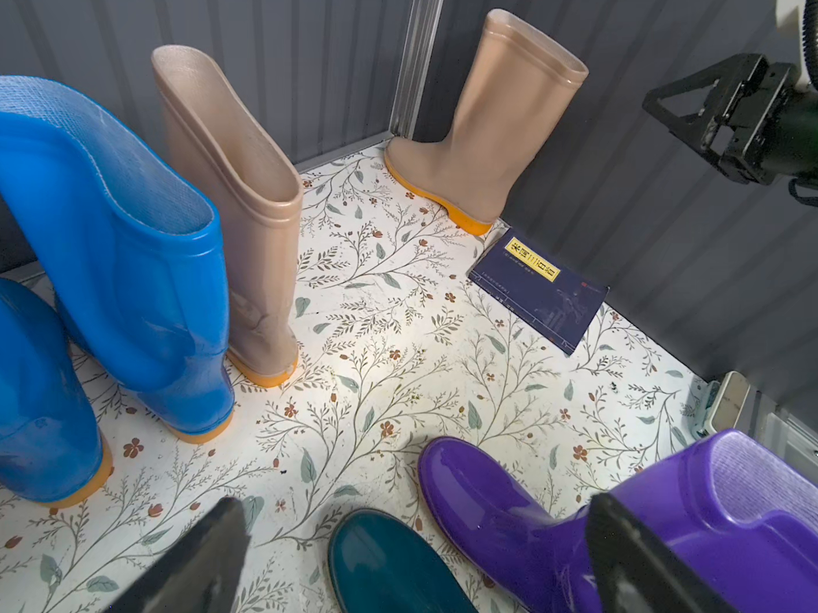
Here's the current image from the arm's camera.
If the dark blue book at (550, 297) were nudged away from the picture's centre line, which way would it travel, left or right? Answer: right
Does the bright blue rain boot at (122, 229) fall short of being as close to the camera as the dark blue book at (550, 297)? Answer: no
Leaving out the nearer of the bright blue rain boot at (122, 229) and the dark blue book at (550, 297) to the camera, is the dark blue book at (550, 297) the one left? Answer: yes
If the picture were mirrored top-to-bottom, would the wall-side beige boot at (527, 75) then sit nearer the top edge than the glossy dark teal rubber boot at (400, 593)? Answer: no
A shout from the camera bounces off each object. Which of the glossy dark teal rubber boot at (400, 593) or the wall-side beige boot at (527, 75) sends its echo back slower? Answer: the wall-side beige boot
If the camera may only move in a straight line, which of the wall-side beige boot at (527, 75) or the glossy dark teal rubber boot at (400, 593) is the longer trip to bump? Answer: the wall-side beige boot
